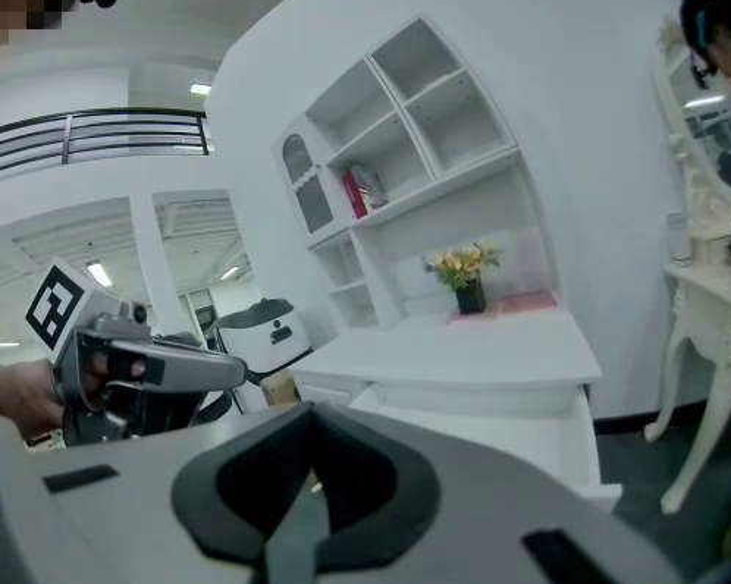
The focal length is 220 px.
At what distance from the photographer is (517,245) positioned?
85.8 cm

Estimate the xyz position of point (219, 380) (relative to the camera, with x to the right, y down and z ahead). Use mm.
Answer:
(-101, 64, 128)

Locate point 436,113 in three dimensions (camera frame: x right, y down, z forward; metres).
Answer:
(0.329, -0.740, 0.799)

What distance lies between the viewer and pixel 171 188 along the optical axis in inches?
57.11

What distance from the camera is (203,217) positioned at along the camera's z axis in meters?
2.453

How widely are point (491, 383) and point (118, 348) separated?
0.595 m

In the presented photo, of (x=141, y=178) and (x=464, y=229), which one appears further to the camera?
(x=141, y=178)

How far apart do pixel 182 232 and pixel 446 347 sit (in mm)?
3542

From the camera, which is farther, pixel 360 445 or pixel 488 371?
pixel 488 371

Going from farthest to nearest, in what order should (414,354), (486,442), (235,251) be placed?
(235,251) → (414,354) → (486,442)

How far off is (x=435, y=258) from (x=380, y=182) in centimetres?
55.8

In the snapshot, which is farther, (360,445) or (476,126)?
(476,126)

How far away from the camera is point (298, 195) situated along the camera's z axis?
107.8 cm

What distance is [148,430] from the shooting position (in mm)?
102

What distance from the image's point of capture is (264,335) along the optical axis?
1.229 meters

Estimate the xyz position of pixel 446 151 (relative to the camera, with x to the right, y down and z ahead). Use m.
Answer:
(0.378, -0.609, 0.892)

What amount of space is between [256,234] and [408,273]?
142.7cm

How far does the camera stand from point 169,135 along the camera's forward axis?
159.5 cm

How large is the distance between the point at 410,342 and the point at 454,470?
0.799m

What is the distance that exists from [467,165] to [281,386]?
46.73 inches

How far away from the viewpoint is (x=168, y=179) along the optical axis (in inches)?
56.08

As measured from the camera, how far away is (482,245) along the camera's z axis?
70.6cm

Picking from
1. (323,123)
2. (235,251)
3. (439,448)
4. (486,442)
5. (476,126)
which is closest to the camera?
(439,448)
